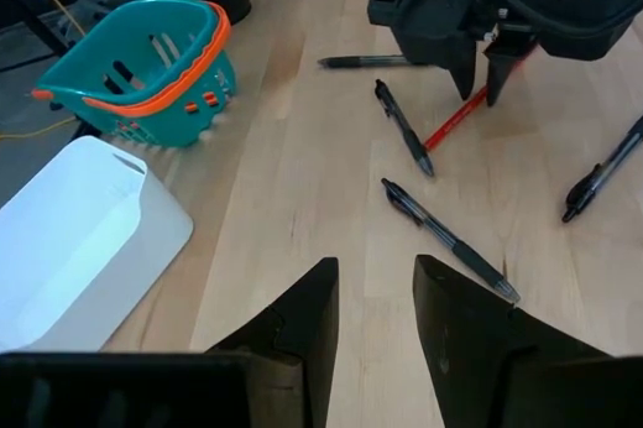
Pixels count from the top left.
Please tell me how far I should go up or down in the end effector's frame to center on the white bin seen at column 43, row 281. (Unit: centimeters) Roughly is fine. down 15 cm
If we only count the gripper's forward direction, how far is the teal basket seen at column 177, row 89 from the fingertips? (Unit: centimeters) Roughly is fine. 31 cm
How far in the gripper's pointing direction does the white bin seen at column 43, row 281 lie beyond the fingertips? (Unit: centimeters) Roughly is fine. 26 cm
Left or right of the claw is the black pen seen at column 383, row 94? right
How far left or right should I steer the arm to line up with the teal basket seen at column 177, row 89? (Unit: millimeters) left 161 mm
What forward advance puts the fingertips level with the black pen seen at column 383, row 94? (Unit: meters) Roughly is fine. 0.32 m
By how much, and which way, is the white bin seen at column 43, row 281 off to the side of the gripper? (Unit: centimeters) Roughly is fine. left 31 cm
